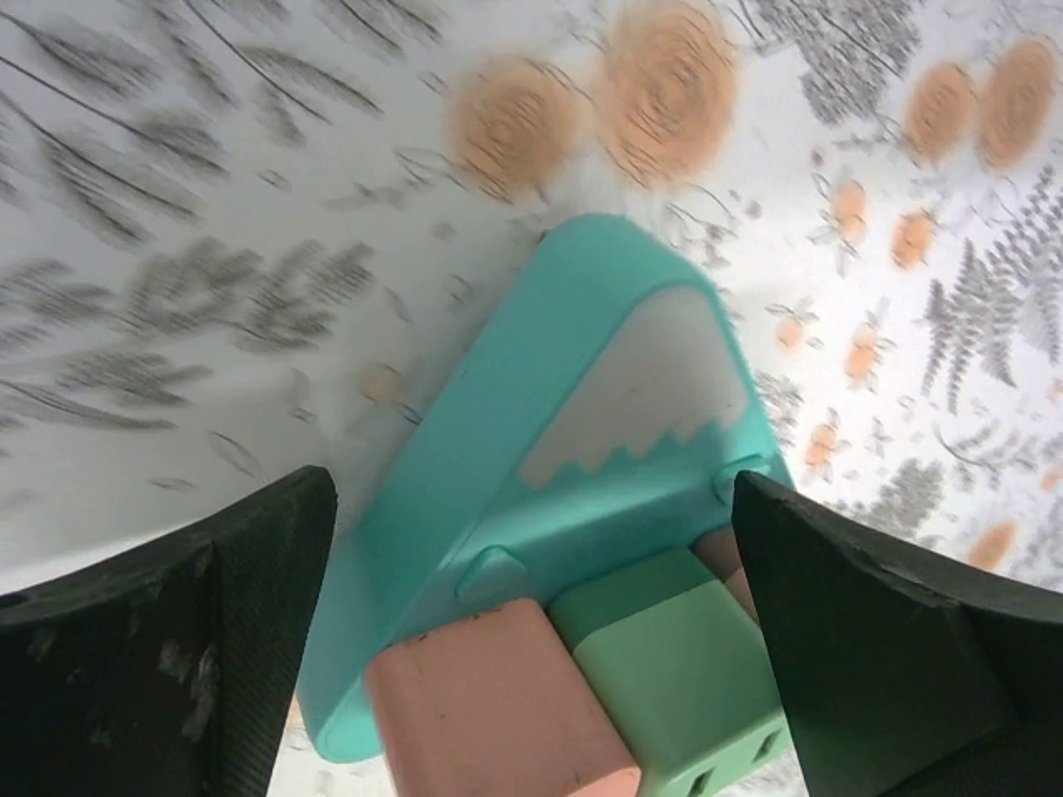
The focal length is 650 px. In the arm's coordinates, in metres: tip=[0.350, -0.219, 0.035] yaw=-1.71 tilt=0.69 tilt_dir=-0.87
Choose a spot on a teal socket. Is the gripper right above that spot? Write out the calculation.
Teal socket: pixel (450, 482)
Where the gripper would land: (530, 481)
Gap right in the picture ≈ -0.021 m
Gap up in the picture ≈ 0.008 m
Picture right, in the arm's axes = (cos(yaw), sin(yaw)) = (cos(-1.71), sin(-1.71)) = (-0.139, -0.990)
Picture up, in the arm's axes = (-sin(yaw), cos(yaw)) = (0.990, -0.139)
Move = gap right × picture right + gap up × picture up = -0.021 × (-0.139, -0.990) + 0.008 × (0.990, -0.139) = (0.011, 0.020) m
New position = tip + move = (0.350, -0.219) + (0.011, 0.020) = (0.361, -0.199) m
Length of the move = √(0.011² + 0.020²) = 0.023 m
Lined up (within 0.02 m)? 0.023 ≥ 0.02, so no
